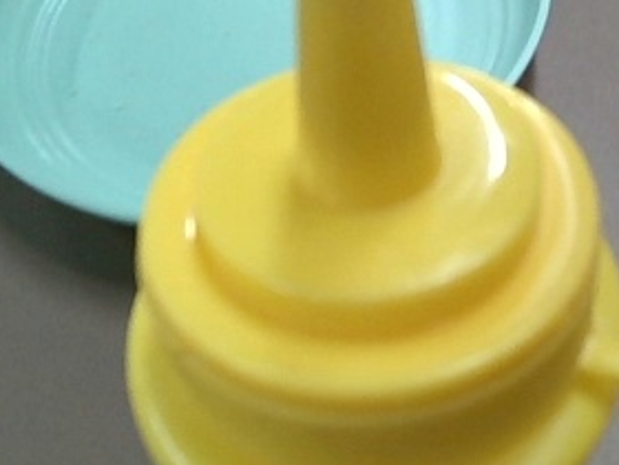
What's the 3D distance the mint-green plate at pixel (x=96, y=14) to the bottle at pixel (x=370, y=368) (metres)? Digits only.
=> 0.282
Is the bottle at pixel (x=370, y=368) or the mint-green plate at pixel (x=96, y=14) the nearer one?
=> bottle
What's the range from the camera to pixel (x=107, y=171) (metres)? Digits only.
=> 0.276
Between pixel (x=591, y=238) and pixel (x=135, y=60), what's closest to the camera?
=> pixel (x=591, y=238)
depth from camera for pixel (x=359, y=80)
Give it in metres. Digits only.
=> 0.061
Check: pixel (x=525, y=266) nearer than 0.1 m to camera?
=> yes
